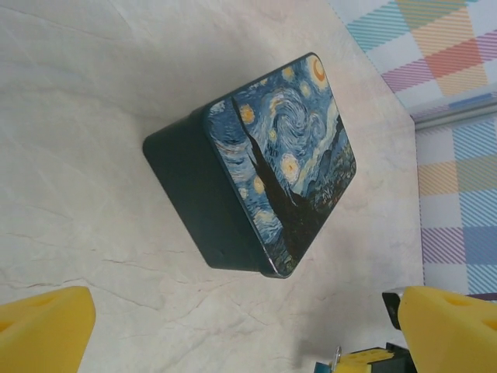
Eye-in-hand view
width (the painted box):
0.127 m
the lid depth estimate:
0.223 m
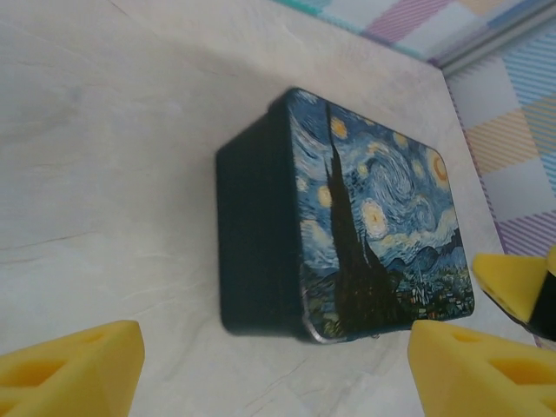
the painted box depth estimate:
0.169 m
